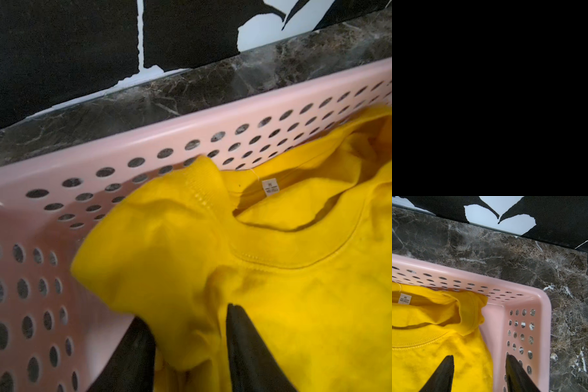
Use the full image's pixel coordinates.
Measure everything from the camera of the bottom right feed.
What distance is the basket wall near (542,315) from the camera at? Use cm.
12.2 centimetres
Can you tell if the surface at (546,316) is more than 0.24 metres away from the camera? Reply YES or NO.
NO
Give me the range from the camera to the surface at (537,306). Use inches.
5.0 inches
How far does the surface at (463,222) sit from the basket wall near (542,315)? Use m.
0.202 metres
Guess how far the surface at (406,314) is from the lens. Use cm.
13.3 centimetres
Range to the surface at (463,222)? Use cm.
21.0 centimetres
